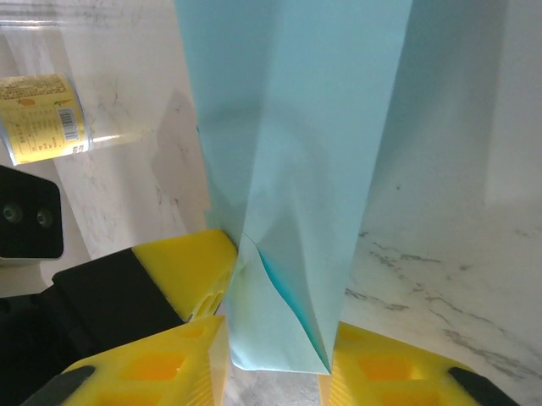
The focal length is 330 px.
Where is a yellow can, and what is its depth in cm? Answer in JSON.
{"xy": [42, 117], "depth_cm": 28.0}
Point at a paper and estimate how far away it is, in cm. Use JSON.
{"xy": [292, 78], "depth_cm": 9.3}
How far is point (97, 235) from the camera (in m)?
0.45
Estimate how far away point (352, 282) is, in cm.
10.1
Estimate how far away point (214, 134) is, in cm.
13.4
